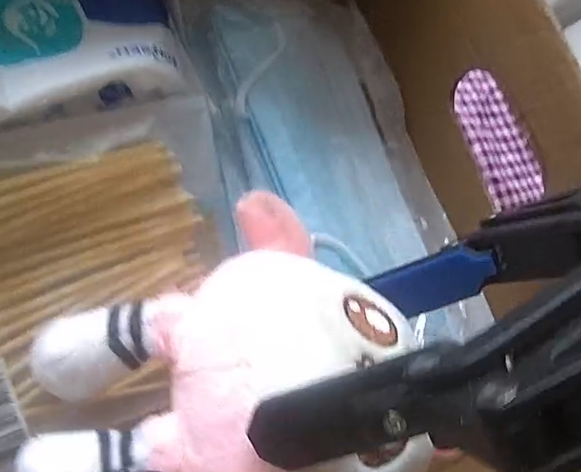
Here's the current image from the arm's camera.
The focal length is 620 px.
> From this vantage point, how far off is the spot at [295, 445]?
It's 11.5 cm away.
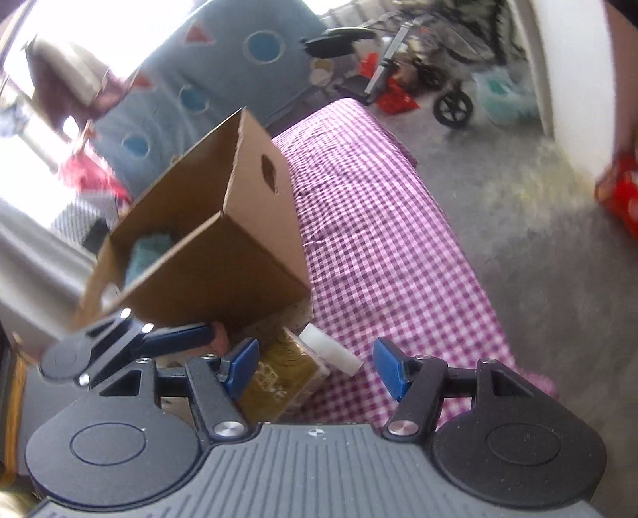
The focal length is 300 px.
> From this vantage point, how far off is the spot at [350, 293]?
It's 25.6 cm away.
